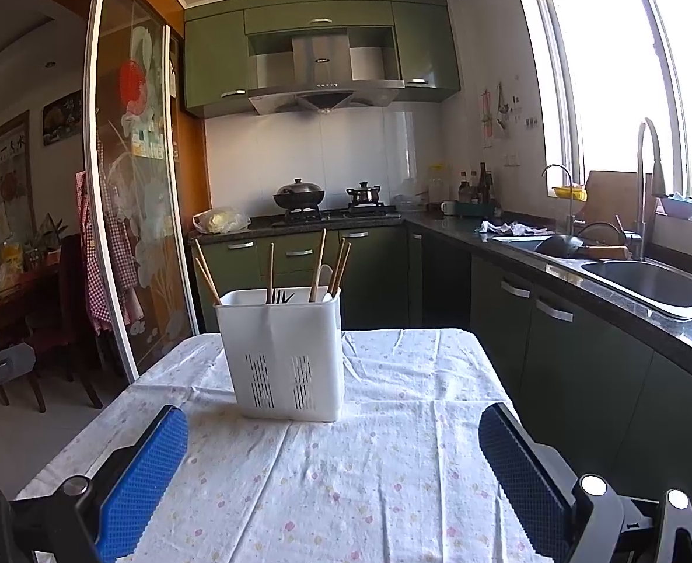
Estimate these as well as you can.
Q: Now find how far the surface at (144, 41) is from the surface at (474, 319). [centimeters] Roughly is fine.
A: ~203 centimeters
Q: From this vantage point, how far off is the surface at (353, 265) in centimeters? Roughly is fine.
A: ~210 centimeters
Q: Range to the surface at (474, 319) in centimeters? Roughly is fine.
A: ~121 centimeters
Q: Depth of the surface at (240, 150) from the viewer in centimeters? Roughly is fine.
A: ~239 centimeters
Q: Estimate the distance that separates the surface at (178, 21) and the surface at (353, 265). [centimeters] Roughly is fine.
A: ~197 centimeters
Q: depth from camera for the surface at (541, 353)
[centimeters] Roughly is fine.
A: ~77 centimeters
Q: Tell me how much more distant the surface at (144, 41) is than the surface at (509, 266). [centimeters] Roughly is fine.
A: ~41 centimeters
